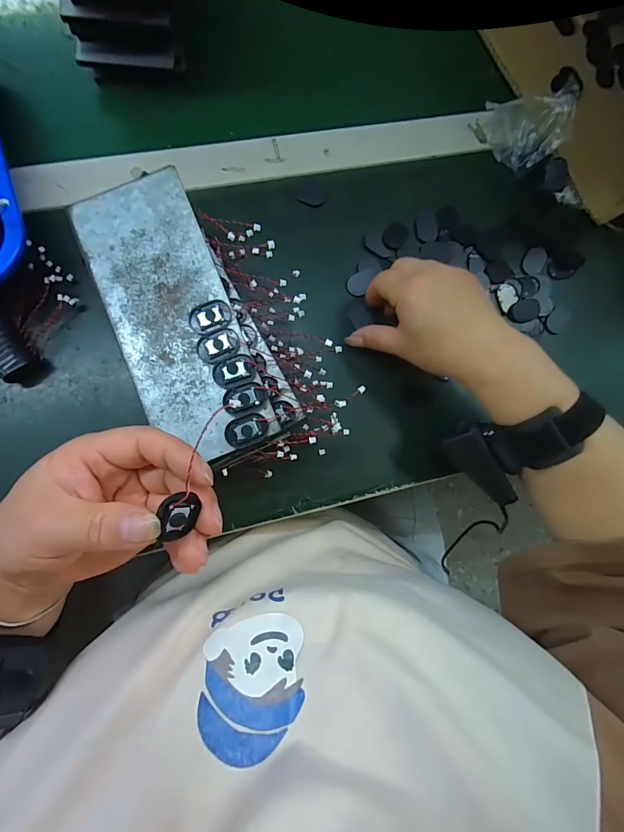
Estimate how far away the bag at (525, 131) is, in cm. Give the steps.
Endpoints: (483, 131), (576, 105)
Physical size ~ 9.0 cm
Size in pixels = sqrt((576 - 483)**2 + (131 - 105)**2) = 97 px
Focal length ~ 390 px
Depth = focal length * physical size / size in pixels = 390 * 9.0 / 97 = 36.2 cm
